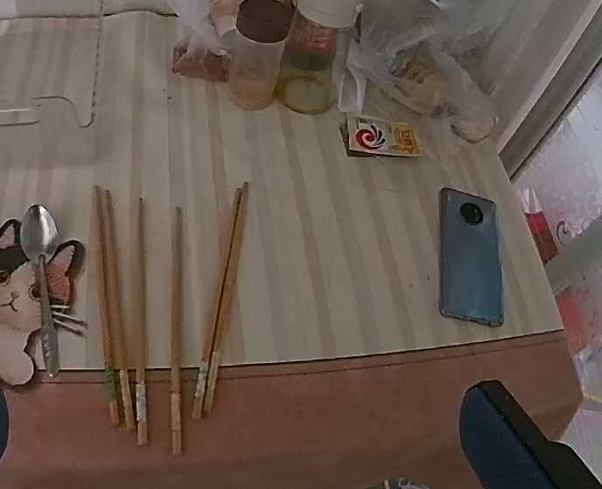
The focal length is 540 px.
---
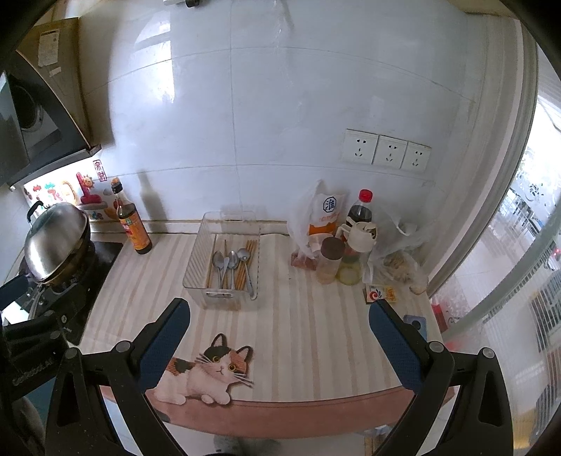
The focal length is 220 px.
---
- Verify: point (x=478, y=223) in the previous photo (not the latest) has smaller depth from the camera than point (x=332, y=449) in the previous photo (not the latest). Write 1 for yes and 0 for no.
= 0
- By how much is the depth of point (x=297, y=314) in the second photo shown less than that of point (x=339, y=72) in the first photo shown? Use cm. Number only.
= 10
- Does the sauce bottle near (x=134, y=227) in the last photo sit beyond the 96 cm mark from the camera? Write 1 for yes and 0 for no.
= 0
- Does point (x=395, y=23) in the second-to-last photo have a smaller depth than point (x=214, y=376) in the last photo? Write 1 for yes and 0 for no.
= 0
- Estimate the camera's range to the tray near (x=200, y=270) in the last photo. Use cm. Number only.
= 51
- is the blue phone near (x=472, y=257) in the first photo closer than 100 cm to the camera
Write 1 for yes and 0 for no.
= 1
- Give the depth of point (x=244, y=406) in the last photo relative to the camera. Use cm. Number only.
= 32
